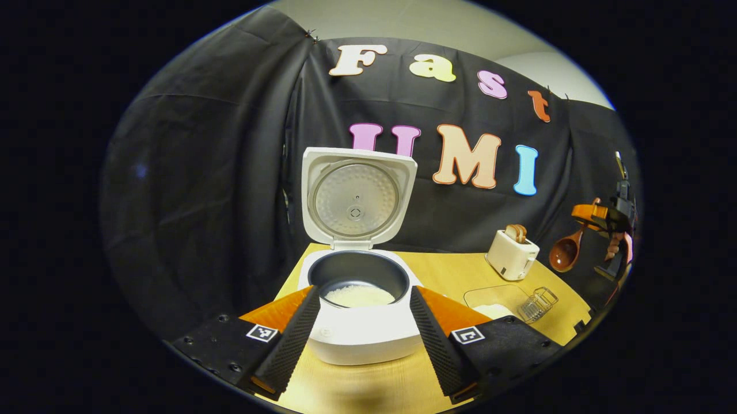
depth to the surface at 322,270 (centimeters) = 37
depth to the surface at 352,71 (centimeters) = 64
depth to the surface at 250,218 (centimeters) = 60
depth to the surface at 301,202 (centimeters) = 76
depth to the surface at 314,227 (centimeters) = 39
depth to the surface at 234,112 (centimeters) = 40
